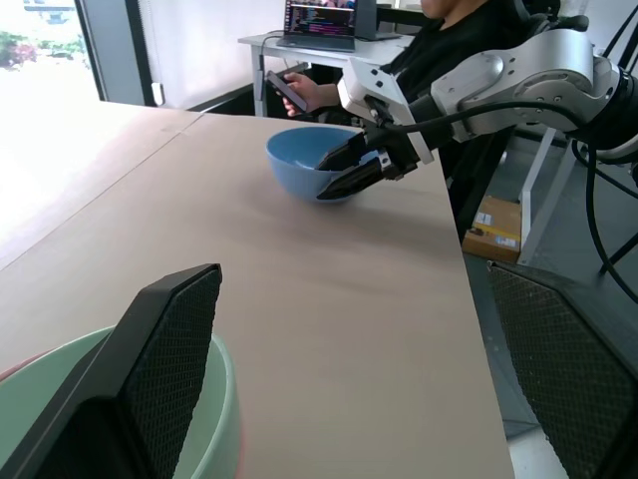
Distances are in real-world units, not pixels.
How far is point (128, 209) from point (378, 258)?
0.27 meters

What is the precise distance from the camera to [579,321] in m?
0.07

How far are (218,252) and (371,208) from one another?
0.556 ft

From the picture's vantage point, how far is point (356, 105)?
12.42 inches

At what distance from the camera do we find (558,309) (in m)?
0.07

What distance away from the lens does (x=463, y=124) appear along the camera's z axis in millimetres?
331

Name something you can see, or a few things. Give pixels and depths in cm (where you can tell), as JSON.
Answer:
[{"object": "laptop", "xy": [320, 19]}, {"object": "blue bowl", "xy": [295, 161]}, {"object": "person", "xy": [439, 40], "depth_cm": 90.0}]

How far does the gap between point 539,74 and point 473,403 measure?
235mm

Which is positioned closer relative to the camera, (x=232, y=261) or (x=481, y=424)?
(x=481, y=424)

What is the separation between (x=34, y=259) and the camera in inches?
13.44

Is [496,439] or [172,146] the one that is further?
[172,146]

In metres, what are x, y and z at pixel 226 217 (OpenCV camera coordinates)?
(-0.095, -0.024, 0.403)

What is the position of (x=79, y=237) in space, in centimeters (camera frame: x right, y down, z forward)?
(-23.0, -0.3, 37.1)

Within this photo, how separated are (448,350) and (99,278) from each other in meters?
0.28

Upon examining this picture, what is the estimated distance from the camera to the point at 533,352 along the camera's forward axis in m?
0.08

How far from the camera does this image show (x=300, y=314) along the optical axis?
296 millimetres

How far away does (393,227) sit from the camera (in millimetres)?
397

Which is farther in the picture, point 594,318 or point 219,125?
point 219,125
